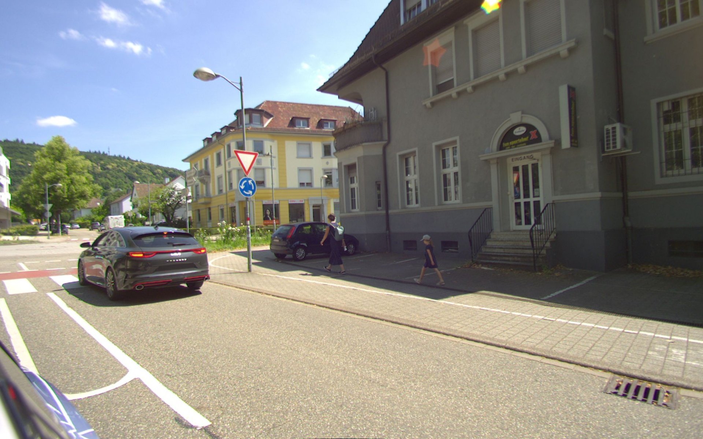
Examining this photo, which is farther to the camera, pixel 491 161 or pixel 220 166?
pixel 220 166

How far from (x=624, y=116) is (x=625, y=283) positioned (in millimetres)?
4848

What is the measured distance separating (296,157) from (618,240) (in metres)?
36.0

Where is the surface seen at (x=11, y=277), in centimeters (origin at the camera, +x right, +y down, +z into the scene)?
(-982, 171, 1073)

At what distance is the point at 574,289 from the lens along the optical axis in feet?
24.8

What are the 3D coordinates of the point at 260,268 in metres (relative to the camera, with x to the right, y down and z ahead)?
(-2.86, 1.62, 12.17)

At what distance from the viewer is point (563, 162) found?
1001 centimetres

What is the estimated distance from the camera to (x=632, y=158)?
9.99 metres

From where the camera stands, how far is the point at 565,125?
32.3 ft

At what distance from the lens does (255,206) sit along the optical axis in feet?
133

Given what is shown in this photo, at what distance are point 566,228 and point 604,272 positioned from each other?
4.57 ft

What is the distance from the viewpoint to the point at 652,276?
8.58 meters

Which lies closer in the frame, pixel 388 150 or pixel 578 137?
pixel 578 137

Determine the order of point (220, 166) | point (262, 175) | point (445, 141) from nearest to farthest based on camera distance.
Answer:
point (445, 141) → point (262, 175) → point (220, 166)

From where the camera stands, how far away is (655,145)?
9.56m

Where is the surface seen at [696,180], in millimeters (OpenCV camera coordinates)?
(8581, -891, 8930)

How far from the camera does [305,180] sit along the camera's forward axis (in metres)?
42.8

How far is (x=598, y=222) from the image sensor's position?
369 inches

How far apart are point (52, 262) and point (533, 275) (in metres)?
18.4

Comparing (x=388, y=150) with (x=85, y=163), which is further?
(x=85, y=163)

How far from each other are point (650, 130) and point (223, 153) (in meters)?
41.6

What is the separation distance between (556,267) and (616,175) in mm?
2928

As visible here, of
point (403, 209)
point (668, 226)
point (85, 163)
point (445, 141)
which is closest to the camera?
point (668, 226)
